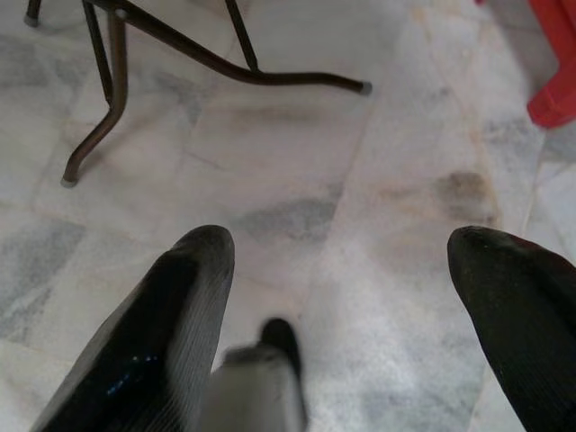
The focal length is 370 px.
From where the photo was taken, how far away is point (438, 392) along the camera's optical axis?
0.610 m

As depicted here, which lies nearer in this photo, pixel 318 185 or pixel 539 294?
pixel 539 294

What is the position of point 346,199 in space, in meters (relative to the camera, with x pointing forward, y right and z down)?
(0.685, 0.110, -0.029)

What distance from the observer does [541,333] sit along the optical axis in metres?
0.064

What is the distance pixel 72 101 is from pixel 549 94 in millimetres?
956

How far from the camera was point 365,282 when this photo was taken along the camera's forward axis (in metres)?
0.653

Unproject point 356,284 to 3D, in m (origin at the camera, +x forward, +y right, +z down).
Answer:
(0.653, 0.122, 0.126)

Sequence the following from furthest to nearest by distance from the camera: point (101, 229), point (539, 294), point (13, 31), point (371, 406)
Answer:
point (13, 31) → point (101, 229) → point (371, 406) → point (539, 294)

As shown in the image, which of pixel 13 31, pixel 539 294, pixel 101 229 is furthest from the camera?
pixel 13 31

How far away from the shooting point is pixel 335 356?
0.633 meters

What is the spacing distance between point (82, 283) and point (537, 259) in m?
0.786

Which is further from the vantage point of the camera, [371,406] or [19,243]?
[19,243]

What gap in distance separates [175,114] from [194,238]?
73.3 cm

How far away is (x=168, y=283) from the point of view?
0.219ft

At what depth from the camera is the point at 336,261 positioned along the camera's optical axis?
0.664m

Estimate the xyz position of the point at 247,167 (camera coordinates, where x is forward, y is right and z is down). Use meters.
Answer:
(0.714, -0.082, -0.092)

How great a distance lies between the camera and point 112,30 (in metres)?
0.440

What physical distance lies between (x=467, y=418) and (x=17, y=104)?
1.113 meters

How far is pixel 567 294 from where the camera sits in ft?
0.203

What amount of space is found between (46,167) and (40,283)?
0.242 metres

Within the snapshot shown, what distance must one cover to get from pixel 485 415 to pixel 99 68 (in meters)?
0.883

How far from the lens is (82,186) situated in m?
0.745

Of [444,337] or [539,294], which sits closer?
[539,294]
